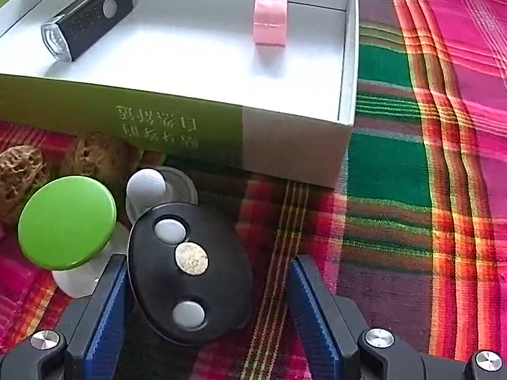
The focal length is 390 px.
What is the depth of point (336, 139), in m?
0.12
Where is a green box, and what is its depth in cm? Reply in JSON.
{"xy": [148, 118], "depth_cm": 14.6}
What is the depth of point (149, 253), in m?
0.11
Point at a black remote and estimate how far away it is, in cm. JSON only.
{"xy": [189, 281], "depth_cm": 10.5}
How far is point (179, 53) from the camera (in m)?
0.21
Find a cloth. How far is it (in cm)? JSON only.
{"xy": [492, 187], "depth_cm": 13.8}
